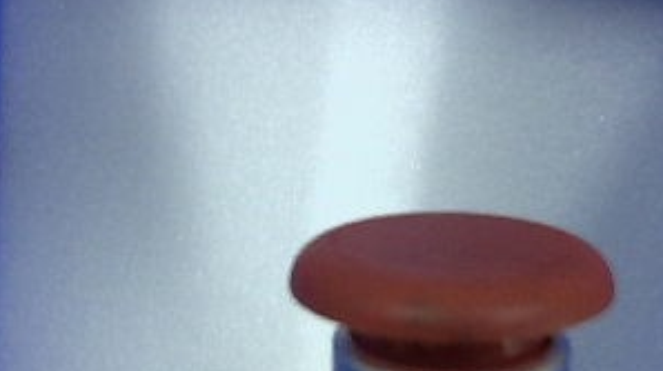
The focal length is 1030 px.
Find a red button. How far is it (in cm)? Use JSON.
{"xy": [437, 294], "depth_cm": 12.8}
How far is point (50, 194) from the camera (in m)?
0.250
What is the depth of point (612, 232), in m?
0.253
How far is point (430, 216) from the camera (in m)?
0.156
